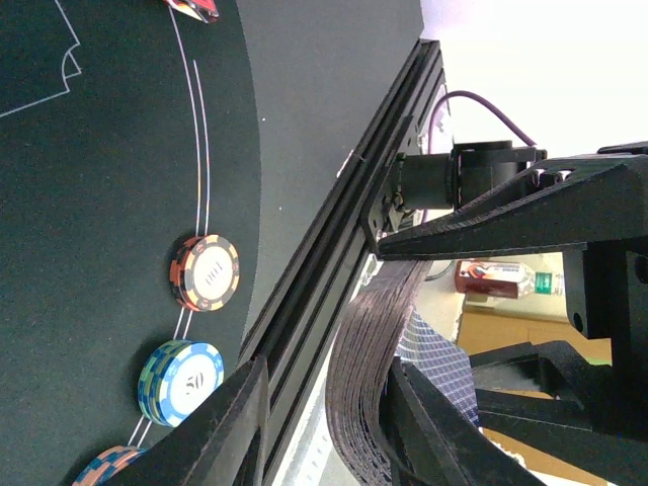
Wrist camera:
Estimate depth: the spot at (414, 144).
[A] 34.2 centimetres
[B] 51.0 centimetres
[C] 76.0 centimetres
B
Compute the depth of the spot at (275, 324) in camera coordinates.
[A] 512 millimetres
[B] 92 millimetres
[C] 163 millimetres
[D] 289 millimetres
D
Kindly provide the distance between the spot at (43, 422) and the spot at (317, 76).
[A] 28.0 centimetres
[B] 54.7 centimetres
A
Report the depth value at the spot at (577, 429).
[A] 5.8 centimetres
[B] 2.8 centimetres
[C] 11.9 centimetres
C
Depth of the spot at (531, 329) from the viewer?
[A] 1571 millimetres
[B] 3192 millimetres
B
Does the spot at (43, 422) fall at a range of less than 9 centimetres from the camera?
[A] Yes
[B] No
B
